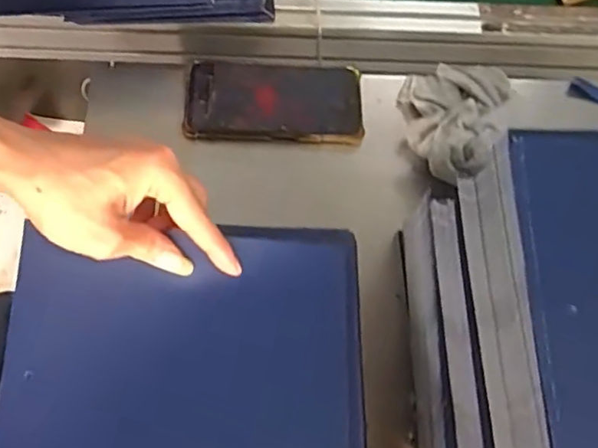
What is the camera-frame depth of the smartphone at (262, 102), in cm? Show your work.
Opposite edges: (185, 100), (361, 104)
Physical size across the view ≈ 16.8 cm
Size in pixels = √((361 - 185)² + (104 - 100)²) = 176 px
Focal length ≈ 590 px
Distance from the camera = focal length × physical size / size in pixels = 590 × 16.8 / 176 = 56.3 cm
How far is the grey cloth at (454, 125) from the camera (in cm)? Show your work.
Opposite edges: (454, 65), (454, 186)
Physical size across the view ≈ 11.1 cm
Size in pixels = 186 - 65 = 121 px
Distance from the camera = focal length × physical size / size in pixels = 590 × 11.1 / 121 = 54.1 cm
